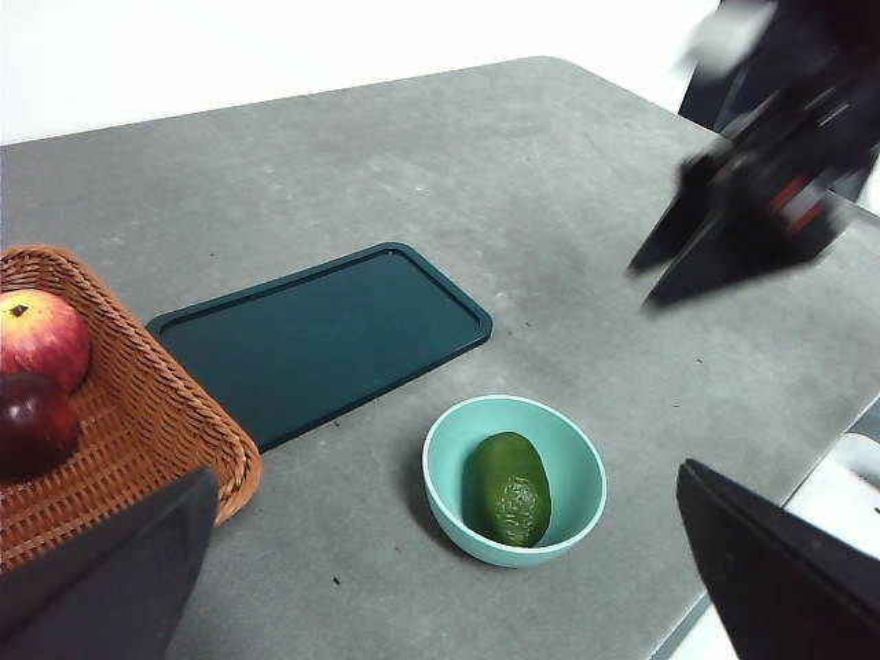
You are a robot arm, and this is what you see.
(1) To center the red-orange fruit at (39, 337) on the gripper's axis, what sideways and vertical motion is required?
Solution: 26.3cm left; 7.3cm down.
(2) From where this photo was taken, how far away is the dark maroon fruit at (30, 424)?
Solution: About 36.8cm.
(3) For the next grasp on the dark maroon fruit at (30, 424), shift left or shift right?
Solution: Left.
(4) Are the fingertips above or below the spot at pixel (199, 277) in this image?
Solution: Below.
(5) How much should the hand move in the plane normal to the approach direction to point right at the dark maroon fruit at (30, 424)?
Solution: 24.7cm left; 10.9cm down.
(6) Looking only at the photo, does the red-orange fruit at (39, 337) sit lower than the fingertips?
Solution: No.
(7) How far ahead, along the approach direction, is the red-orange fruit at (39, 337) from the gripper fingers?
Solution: About 26.9cm.
